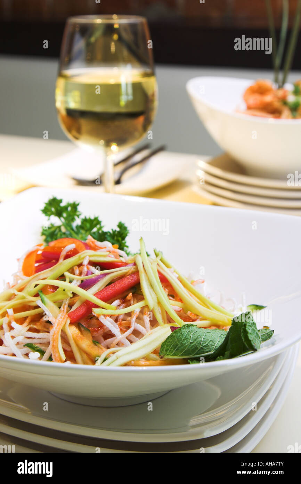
Q: For a two-finger grasp, how wide is the wine glass (cm)? A rough figure will do.
A: 9 centimeters
Q: Do you know how wide the shrimp at pixel 267,100 is (cm)? A rough figure will do.
A: 3 centimeters
Q: Compute the real length of the white plate at pixel 94,166. Answer in cm. A rough figure will do.
A: 19 centimeters
Q: From the camera's point of view, which is nearer: the white plate at pixel 94,166 or the mint leaf sprig?
A: the mint leaf sprig
Q: Compute the depth of the shrimp at pixel 267,100 in camera coordinates. Answer in cm. A rough figure will do.
A: 82 centimeters
